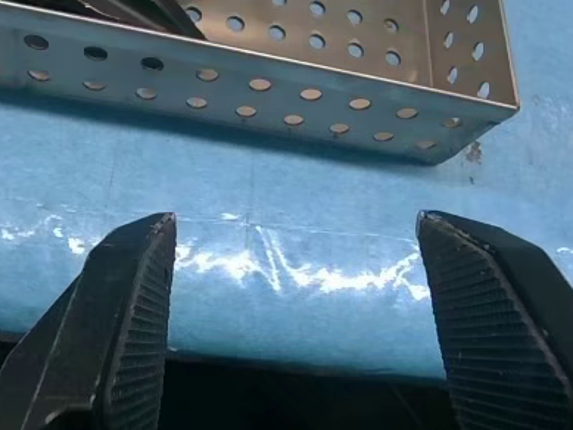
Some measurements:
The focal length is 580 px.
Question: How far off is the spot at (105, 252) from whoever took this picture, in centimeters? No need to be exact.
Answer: Approximately 8 cm.

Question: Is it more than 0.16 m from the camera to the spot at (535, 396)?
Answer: No

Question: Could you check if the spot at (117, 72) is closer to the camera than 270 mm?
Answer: Yes

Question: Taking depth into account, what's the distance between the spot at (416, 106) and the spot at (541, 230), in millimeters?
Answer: About 89 mm.

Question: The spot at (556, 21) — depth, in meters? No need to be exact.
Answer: Around 0.28 m.

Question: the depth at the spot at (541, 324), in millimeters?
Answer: Its depth is about 73 mm.

